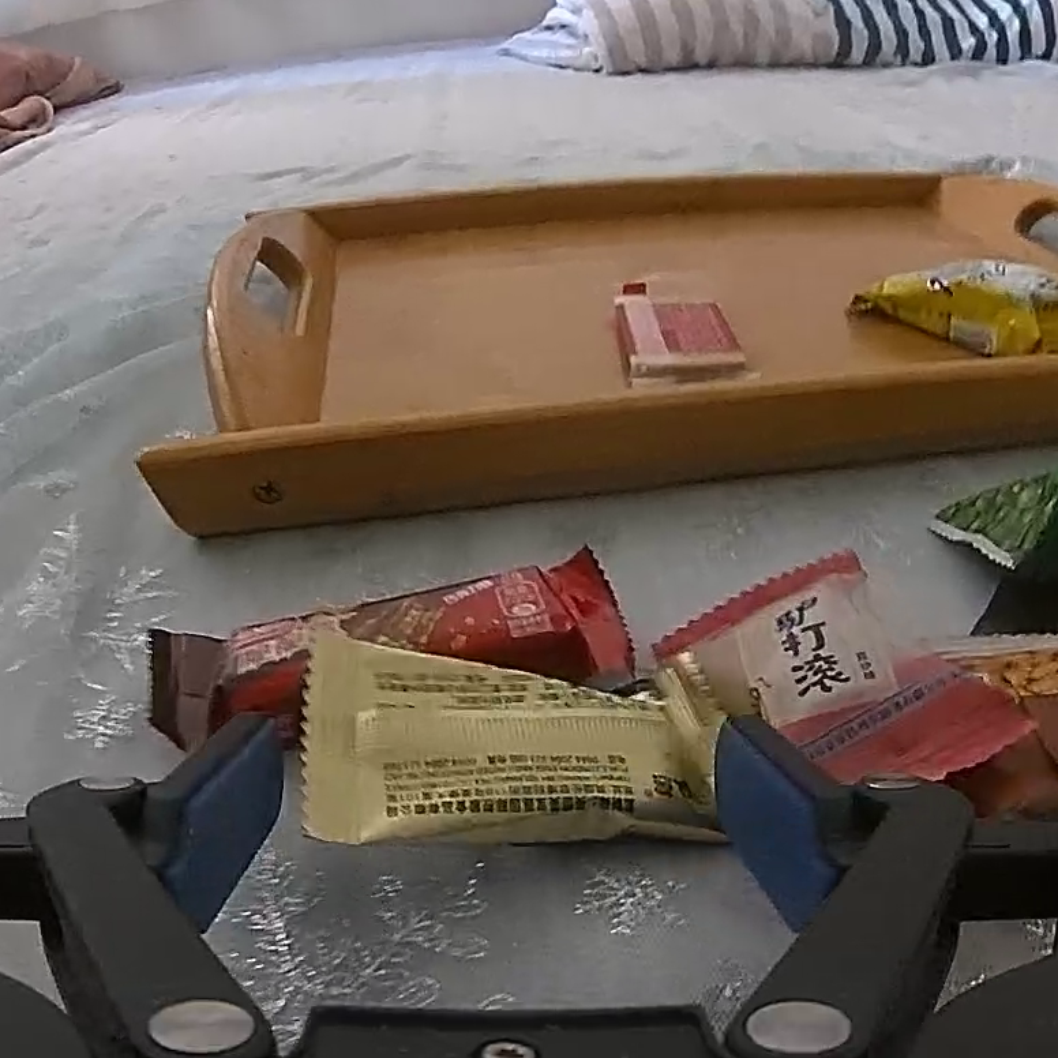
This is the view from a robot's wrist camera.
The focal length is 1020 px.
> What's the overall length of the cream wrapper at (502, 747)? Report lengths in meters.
0.060 m
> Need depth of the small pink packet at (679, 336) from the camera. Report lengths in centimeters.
31.7 cm
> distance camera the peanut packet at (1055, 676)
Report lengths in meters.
0.158 m
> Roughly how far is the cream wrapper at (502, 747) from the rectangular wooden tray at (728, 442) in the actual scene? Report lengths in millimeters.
132 mm
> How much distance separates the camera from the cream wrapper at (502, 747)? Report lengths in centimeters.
15.3 cm
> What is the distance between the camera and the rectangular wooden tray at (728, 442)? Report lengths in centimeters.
26.0 cm
